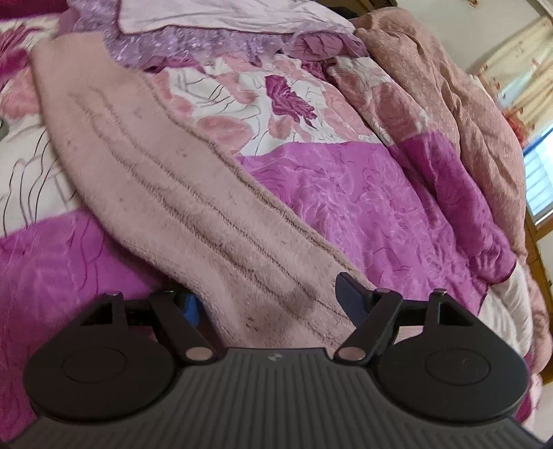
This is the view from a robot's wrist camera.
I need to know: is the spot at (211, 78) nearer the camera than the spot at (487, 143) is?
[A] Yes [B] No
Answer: [A] Yes
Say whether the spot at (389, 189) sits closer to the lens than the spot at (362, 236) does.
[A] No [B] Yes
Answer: [A] No
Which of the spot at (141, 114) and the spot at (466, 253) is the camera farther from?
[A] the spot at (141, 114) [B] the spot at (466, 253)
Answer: [B] the spot at (466, 253)
